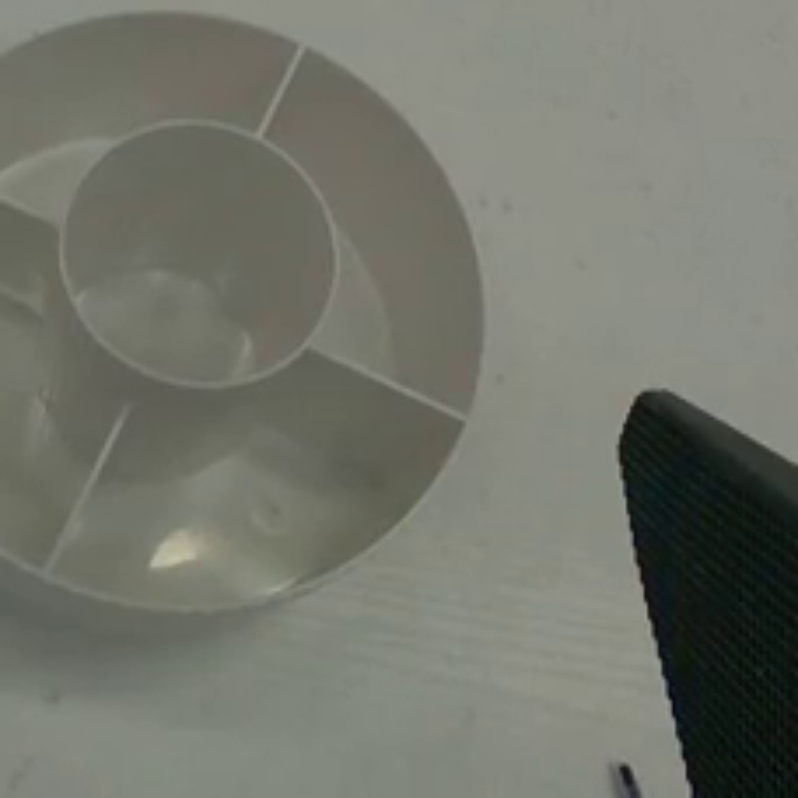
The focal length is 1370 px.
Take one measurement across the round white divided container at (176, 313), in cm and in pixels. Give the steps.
True span ≈ 16.0 cm
Opposite edges: (99, 19), (245, 603)
Span in pixels = √((245 − 99)² + (603 − 19)²) = 602 px
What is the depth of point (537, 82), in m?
0.468
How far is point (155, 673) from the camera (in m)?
0.378
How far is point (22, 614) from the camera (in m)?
0.376
